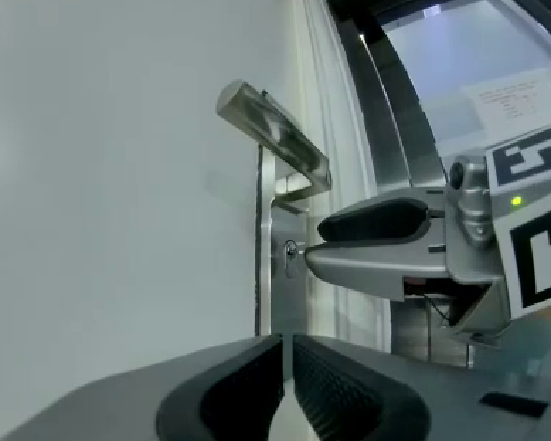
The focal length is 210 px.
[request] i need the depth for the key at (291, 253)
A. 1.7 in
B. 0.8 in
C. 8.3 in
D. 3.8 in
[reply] C.
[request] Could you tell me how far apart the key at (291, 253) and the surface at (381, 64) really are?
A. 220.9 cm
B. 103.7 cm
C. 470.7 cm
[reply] B.
